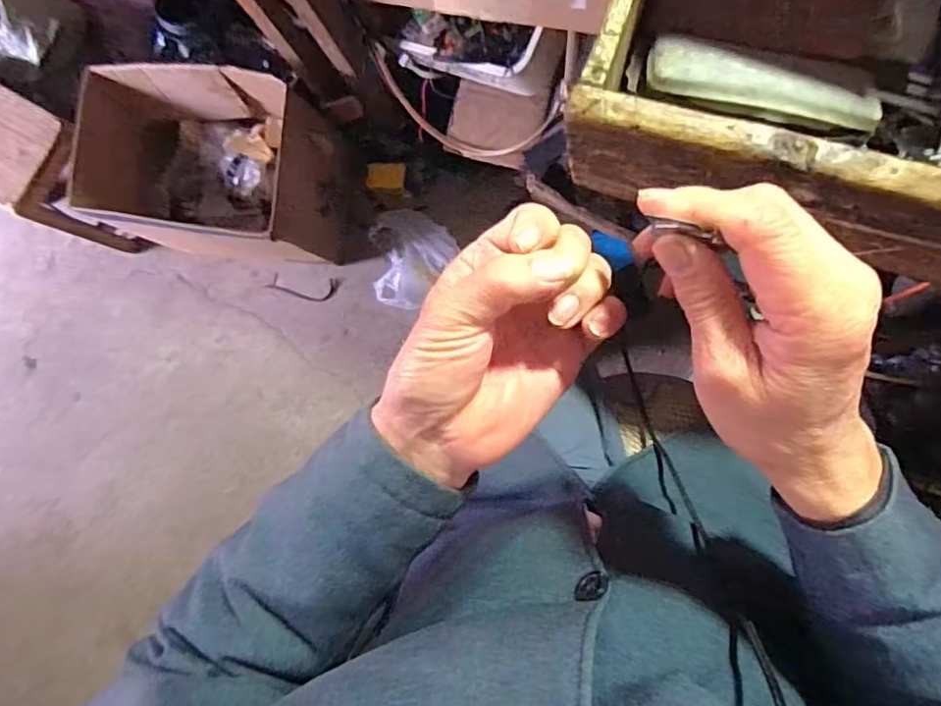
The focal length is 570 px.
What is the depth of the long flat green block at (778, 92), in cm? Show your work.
Opposite edges: (644, 66), (883, 110)
Actual size ~ 15.8 cm
Size in the image = sqrt((883 - 644)**2 + (110 - 66)**2) = 243 px
Distance from the camera = focal length * actual size / size in the image = 570 * 15.8 / 243 = 37.1 cm
